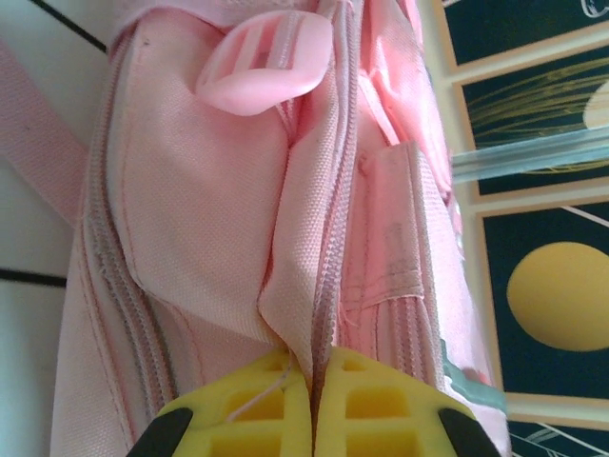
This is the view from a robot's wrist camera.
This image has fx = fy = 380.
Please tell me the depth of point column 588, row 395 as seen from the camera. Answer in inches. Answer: 22.5
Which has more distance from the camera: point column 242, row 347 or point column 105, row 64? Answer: point column 105, row 64
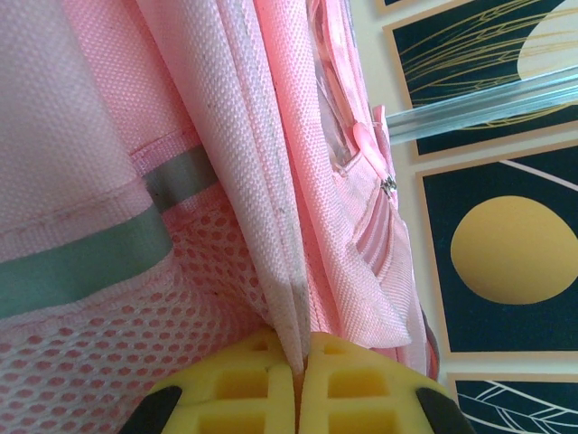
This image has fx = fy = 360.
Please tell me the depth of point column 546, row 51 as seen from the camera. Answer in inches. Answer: 20.9
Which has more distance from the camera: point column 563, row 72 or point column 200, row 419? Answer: point column 563, row 72
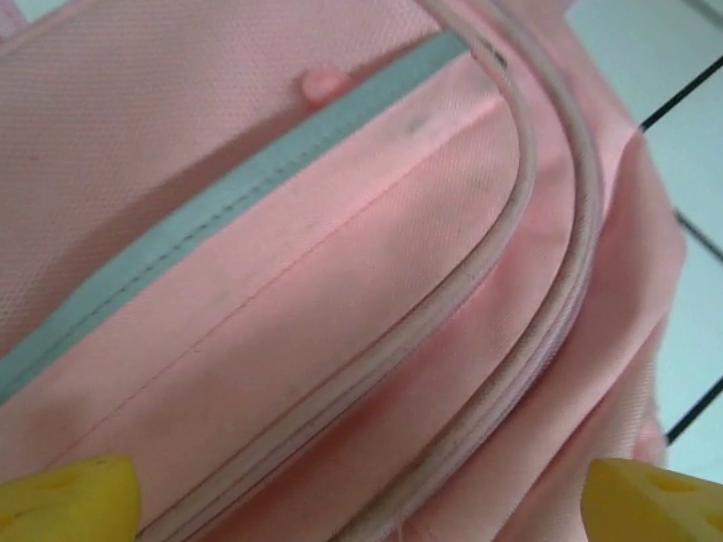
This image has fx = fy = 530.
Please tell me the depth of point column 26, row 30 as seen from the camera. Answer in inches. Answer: 5.3
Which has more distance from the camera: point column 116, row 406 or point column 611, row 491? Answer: point column 116, row 406
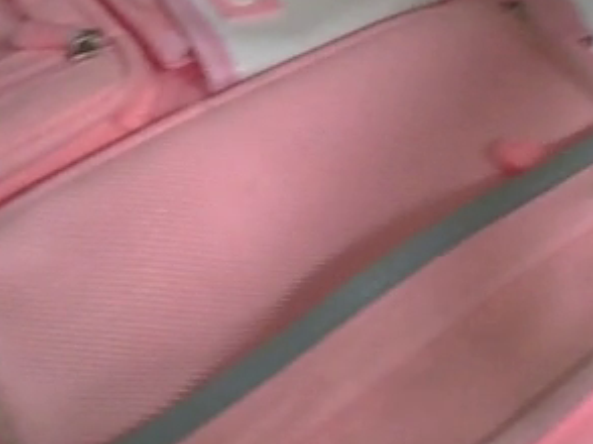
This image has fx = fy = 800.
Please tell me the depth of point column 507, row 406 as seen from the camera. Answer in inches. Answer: 8.5
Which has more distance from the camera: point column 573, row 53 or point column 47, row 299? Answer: point column 573, row 53
